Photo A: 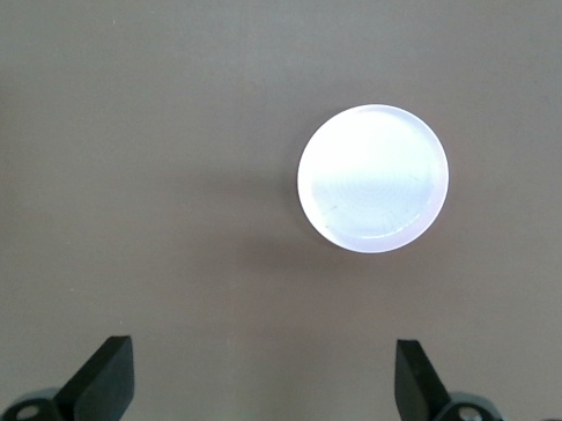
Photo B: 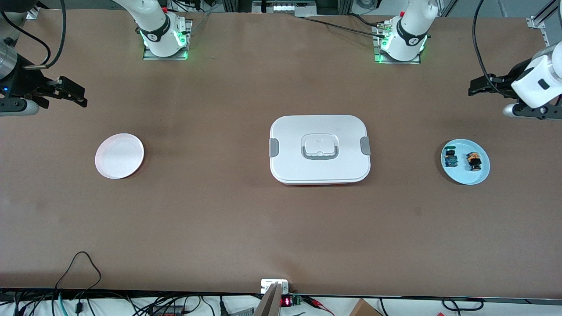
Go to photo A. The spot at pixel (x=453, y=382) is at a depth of 62.9 cm.
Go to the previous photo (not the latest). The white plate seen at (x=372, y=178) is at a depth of 55.6 cm.
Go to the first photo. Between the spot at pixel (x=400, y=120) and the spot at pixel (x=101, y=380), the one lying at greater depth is the spot at pixel (x=400, y=120).
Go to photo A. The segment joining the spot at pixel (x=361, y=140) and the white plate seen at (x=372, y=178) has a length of 5.0 cm.
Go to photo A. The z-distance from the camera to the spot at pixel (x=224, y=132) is 55.5 cm.
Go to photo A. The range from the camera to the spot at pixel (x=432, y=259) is 58.6 cm.
